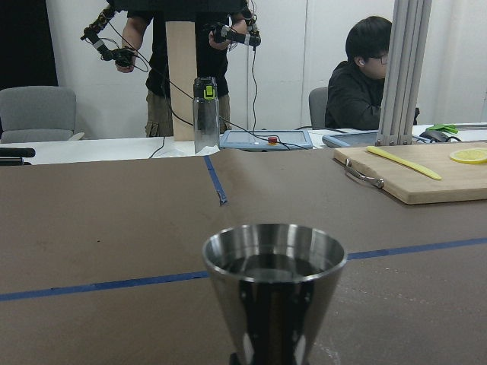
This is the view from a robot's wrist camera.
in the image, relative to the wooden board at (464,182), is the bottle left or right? left
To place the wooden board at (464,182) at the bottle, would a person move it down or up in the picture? up
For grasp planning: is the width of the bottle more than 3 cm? yes
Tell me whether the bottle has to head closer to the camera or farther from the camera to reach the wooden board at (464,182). closer
